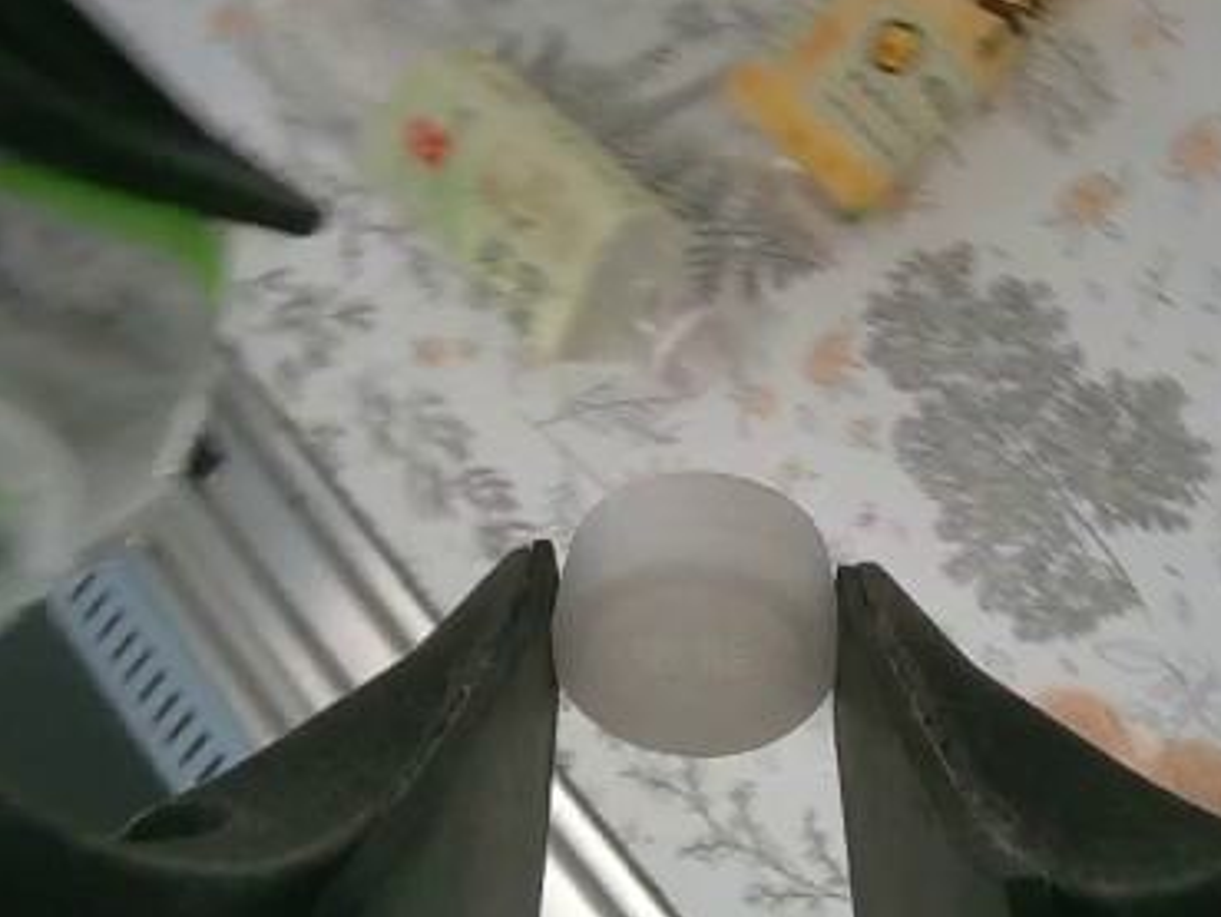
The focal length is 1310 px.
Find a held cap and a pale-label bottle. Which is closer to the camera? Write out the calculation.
Held cap: pixel (699, 610), depth ≈ 13.5 cm
Pale-label bottle: pixel (527, 210), depth ≈ 41.3 cm
Compare the depths: 13.5 < 41.3
Closer: held cap
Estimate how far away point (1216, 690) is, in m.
0.381
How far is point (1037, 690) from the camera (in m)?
0.398
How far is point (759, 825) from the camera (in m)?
0.424
